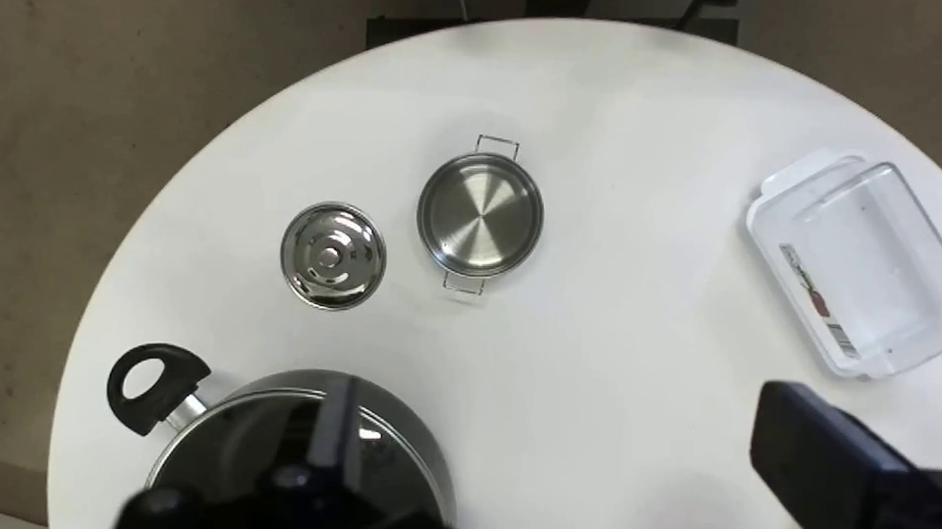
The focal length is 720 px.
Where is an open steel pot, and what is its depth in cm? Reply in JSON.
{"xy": [480, 215], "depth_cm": 60.2}
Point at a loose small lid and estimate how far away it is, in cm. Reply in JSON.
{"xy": [334, 257], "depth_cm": 63.9}
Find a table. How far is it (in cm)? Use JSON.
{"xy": [614, 343], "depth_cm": 62.3}
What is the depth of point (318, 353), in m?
0.662
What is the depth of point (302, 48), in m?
1.347
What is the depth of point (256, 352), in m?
0.669
